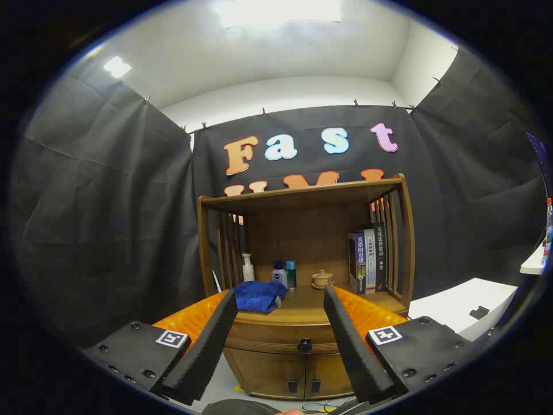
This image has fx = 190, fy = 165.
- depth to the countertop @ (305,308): 51.2 cm.
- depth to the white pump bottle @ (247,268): 73.1 cm.
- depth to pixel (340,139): 134.4 cm.
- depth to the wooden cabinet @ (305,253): 80.0 cm.
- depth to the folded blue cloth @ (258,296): 52.1 cm.
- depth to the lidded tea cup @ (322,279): 67.3 cm.
